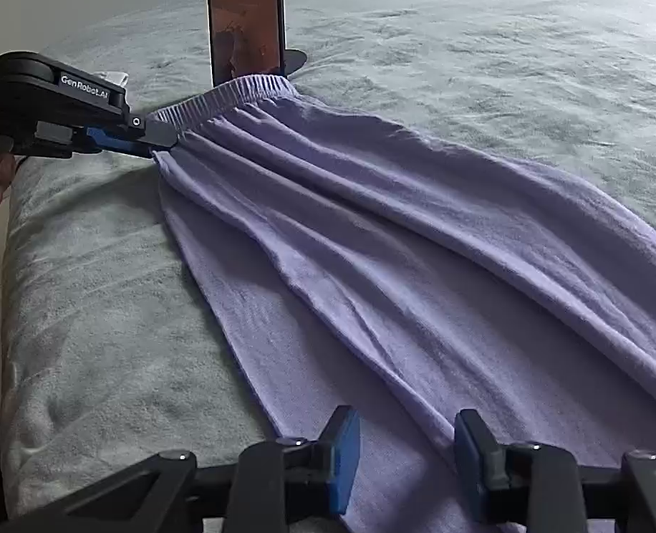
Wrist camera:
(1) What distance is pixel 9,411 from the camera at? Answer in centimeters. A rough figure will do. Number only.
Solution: 22
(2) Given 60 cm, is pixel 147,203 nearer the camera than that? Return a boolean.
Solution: True
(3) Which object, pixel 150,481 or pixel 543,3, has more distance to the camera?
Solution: pixel 543,3
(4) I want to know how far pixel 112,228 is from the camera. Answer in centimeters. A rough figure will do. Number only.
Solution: 32
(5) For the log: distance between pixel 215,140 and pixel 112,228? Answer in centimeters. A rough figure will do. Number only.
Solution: 9
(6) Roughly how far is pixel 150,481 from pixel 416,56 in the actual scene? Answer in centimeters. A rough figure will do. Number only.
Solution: 46
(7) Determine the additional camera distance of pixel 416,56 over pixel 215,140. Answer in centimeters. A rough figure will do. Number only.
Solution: 11
